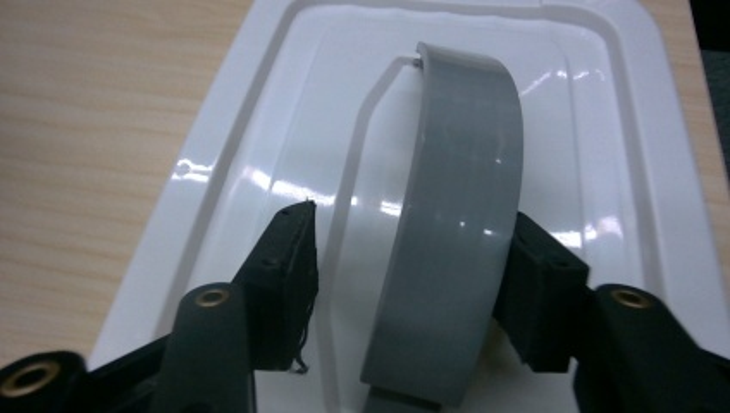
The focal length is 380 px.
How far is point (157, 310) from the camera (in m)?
0.119
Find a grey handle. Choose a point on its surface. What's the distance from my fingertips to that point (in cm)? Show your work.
Where the fingertips would meet: at (393, 228), depth ≈ 11.2 cm
Grey handle: at (455, 233), depth ≈ 8.0 cm
Ahead = object depth - fingertip depth = 8.0 - 11.2 = -3.2 cm
Right of the fingertips ≈ 1.1 cm
Down from the fingertips ≈ -0.1 cm
Total distance = sqrt(ahead^2 + right^2 + down^2) = sqrt((-3.2)^2 + 1.1^2 + (-0.1)^2) = 3.4 cm
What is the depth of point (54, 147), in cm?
15.0
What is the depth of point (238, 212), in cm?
13.3
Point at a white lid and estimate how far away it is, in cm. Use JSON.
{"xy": [603, 172], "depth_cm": 13.1}
